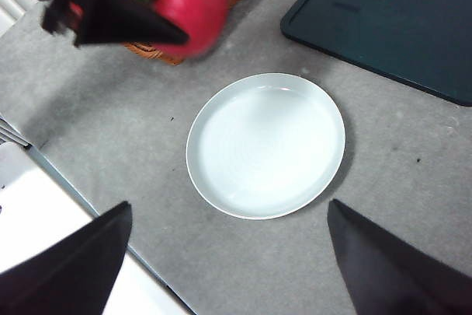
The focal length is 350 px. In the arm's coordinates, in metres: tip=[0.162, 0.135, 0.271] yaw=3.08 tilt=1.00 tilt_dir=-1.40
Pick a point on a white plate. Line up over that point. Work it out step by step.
White plate: pixel (265, 147)
Spot straight below the gripper: (322, 304)
Offset right in the picture ≈ -0.039 m
Offset up in the picture ≈ 0.163 m
Picture right, in the arm's axes = (cos(yaw), sin(yaw)) = (cos(3.08), sin(3.08)) = (-0.998, 0.062)
Picture up, in the arm's axes = (-sin(yaw), cos(yaw)) = (-0.062, -0.998)
Move = offset right · picture right + offset up · picture up = -0.039 · (-0.998, 0.062) + 0.163 · (-0.062, -0.998) = (0.029, -0.165) m
Goal = tip + move = (0.162, 0.135) + (0.029, -0.165) = (0.191, -0.030) m
Distance to move = √(0.029² + (-0.165)²) = 0.168 m
Lined up to begin with (within 0.02 m)? 0.168 ≥ 0.02, so no
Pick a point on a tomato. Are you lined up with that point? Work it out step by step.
Tomato: pixel (191, 0)
Spot straight below the gripper: (322, 304)
Offset right in the picture ≈ -0.045 m
Offset up in the picture ≈ 0.183 m
Picture right, in the arm's axes = (cos(yaw), sin(yaw)) = (cos(3.08), sin(3.08)) = (-0.998, 0.062)
Picture up, in the arm's axes = (-sin(yaw), cos(yaw)) = (-0.062, -0.998)
Move = offset right · picture right + offset up · picture up = -0.045 · (-0.998, 0.062) + 0.183 · (-0.062, -0.998) = (0.034, -0.185) m
Goal = tip + move = (0.162, 0.135) + (0.034, -0.185) = (0.196, -0.050) m
Distance to move = √(0.034² + (-0.185)²) = 0.188 m
Lined up (within 0.02 m)? 0.188 ≥ 0.02, so no
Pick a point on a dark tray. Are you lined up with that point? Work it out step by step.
Dark tray: pixel (395, 21)
Spot straight below the gripper: (322, 304)
Offset right in the picture ≈ 0.134 m
Offset up in the picture ≈ 0.308 m
Picture right, in the arm's axes = (cos(yaw), sin(yaw)) = (cos(3.08), sin(3.08)) = (-0.998, 0.062)
Picture up, in the arm's axes = (-sin(yaw), cos(yaw)) = (-0.062, -0.998)
Move = offset right · picture right + offset up · picture up = 0.134 · (-0.998, 0.062) + 0.308 · (-0.062, -0.998) = (-0.153, -0.299) m
Goal = tip + move = (0.162, 0.135) + (-0.153, -0.299) = (0.009, -0.164) m
Distance to move = √((-0.153)² + (-0.299)²) = 0.336 m
Lined up (within 0.02 m)? 0.336 ≥ 0.02, so no
